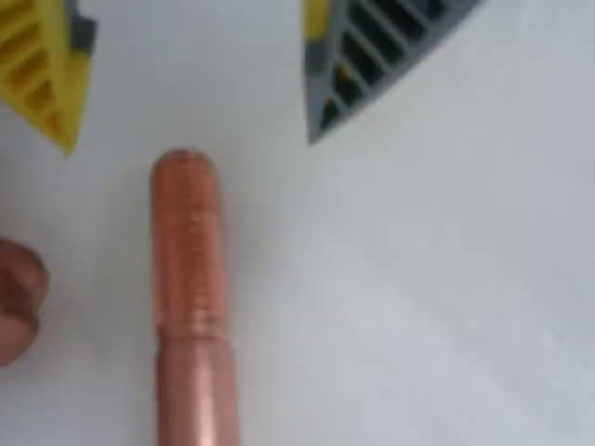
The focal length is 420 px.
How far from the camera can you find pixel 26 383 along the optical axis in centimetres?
15.4

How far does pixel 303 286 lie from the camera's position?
0.488 feet

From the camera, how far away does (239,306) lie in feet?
0.492

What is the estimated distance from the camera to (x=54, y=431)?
0.524 ft

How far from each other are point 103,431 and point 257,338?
71mm

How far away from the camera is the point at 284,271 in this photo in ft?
0.483

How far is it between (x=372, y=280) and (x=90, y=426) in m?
0.120

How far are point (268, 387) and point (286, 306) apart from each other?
0.034m

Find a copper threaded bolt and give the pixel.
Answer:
[191, 308]

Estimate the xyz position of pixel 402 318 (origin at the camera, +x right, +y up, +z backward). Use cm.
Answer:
(4.1, -3.6, -15.3)

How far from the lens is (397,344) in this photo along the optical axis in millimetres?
156

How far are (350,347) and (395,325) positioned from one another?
18 mm

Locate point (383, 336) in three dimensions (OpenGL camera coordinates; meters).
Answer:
(0.035, -0.044, -0.155)

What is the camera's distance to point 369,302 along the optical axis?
0.496 ft

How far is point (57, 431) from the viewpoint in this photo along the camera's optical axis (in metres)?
0.160
